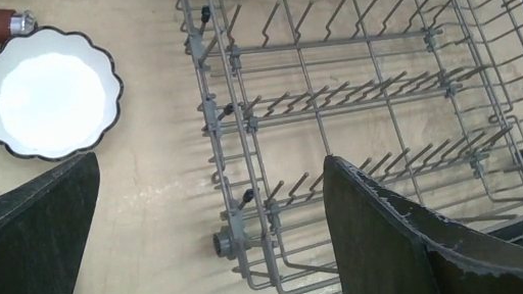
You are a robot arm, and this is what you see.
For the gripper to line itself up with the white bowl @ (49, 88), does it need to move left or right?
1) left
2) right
1)

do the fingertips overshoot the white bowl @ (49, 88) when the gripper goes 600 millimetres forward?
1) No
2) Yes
2)

